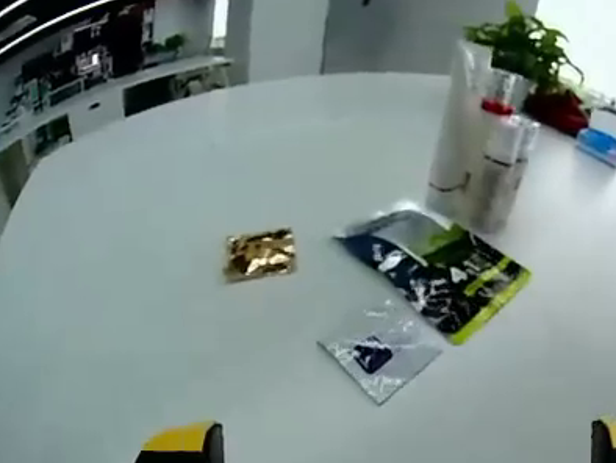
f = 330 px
The point at (125, 169) farther than the point at (393, 329) by?
The gap is 284 mm.

The point at (218, 136) farther than the point at (296, 218) by?
The gap is 237 mm.

The point at (252, 285) farther than the point at (318, 354) by?
The gap is 56 mm.

Quick one: depth of the point at (205, 88)?
Its depth is about 3030 mm.

